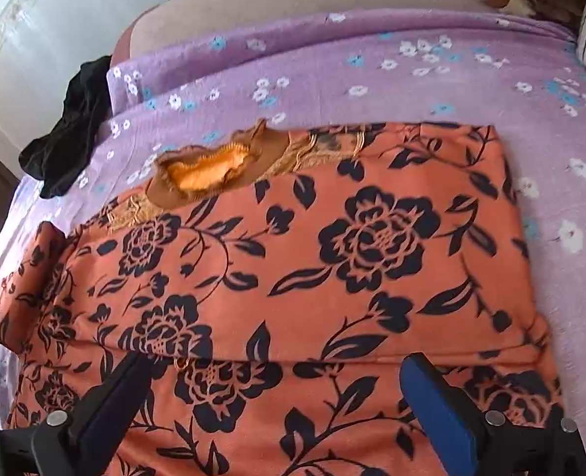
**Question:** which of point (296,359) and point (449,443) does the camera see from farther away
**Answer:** I'd go with point (296,359).

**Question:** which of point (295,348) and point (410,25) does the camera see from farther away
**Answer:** I'd go with point (410,25).

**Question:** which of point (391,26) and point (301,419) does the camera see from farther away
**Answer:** I'd go with point (391,26).

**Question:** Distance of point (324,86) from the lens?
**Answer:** That's 311 mm.

